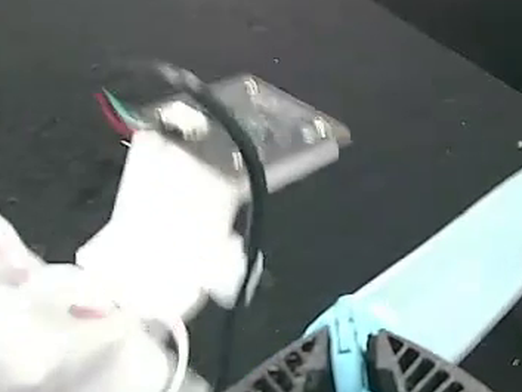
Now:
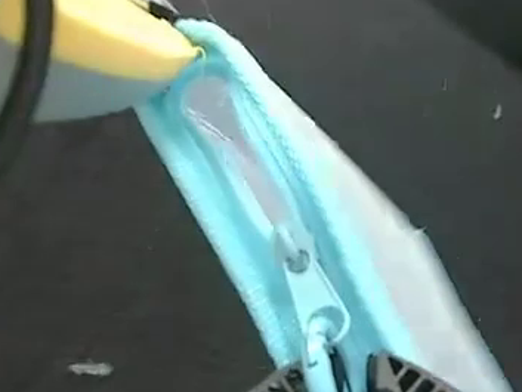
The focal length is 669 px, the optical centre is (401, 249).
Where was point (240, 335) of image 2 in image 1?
out of view
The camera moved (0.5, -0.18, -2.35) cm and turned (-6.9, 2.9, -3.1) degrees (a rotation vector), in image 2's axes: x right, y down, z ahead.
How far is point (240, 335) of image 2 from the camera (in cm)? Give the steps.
Match in image 1: out of view, so can't triangulate
Depth ≈ 30.6 cm
